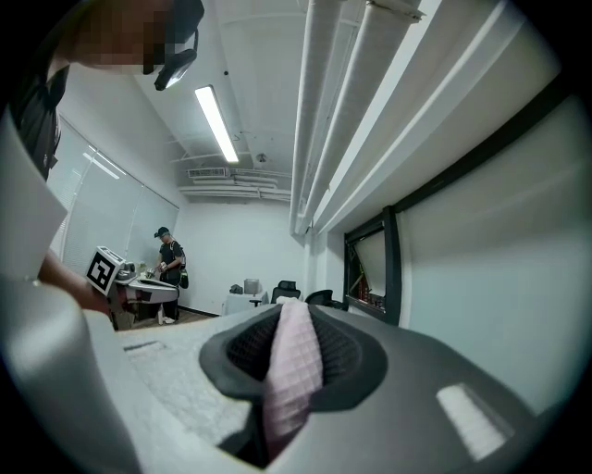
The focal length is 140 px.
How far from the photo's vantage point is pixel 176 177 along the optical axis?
272.1 cm

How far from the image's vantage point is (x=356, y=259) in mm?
1908

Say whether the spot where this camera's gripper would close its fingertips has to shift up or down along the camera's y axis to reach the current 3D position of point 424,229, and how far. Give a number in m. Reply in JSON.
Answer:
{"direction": "up", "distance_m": 0.106}

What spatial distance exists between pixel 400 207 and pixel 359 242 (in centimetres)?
87.4

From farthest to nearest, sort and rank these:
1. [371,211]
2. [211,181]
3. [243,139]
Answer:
[211,181] > [243,139] > [371,211]

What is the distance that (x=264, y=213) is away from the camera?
3.28 metres

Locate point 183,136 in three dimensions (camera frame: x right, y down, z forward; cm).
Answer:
(-224.6, -200.7, 196.5)

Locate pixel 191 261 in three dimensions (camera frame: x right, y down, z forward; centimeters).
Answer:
(-251.1, 59.9, 288.4)

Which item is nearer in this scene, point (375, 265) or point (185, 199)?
point (375, 265)

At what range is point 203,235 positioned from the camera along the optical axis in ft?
10.01

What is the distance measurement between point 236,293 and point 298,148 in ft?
8.25

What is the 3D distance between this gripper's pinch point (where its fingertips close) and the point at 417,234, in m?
1.14

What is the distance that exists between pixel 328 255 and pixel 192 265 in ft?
10.20

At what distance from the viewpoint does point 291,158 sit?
2.59m

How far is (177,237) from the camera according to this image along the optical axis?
2.96 meters

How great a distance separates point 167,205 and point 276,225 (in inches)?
106.90

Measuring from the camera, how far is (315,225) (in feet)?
8.23

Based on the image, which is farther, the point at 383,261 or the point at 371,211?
the point at 383,261

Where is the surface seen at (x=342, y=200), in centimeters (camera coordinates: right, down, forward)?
(52.6, -40.8, 149.2)

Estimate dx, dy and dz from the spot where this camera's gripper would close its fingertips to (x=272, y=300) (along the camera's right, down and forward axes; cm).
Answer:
(-42.0, 110.6, 227.9)

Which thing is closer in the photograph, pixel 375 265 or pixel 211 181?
pixel 375 265

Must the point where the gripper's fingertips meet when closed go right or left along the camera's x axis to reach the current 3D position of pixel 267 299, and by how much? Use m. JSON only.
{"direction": "left", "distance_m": 0.587}

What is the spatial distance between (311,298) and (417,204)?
3.469 feet

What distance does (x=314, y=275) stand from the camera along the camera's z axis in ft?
8.54

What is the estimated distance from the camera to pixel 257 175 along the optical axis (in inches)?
116.01

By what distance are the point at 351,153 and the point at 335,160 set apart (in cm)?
15.7

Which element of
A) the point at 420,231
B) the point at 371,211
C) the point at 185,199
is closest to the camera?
the point at 420,231
